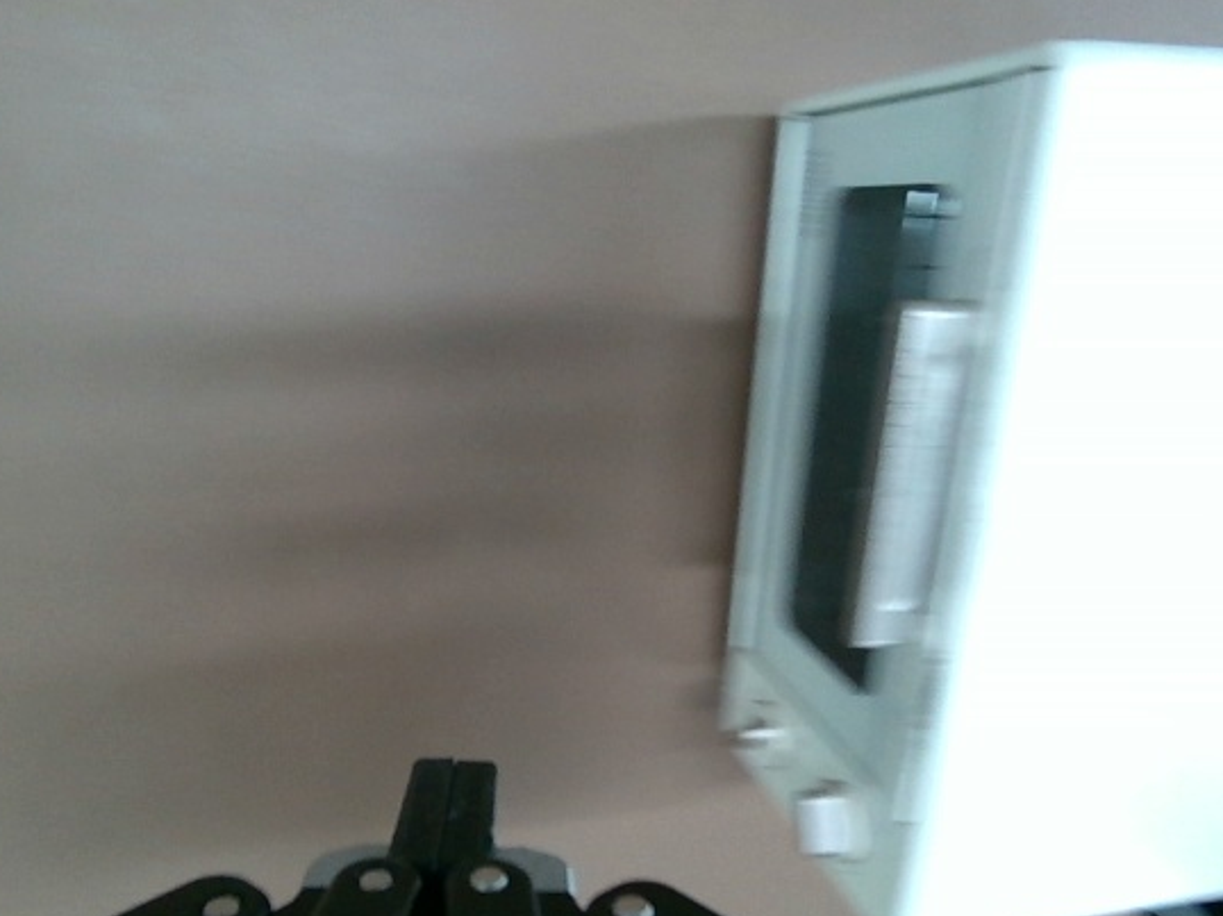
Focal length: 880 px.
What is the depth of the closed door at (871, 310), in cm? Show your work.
Actual size ≈ 28.0 cm
Endpoints: (802, 698), (910, 98)
Apparent size = √((910 - 802)² + (698 - 98)²) = 610 px
Depth = focal length × actual size / apparent size = 880 × 28.0 / 610 = 40.4 cm
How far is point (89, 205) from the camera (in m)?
0.41
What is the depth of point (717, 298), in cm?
48.5
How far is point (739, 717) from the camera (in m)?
0.52
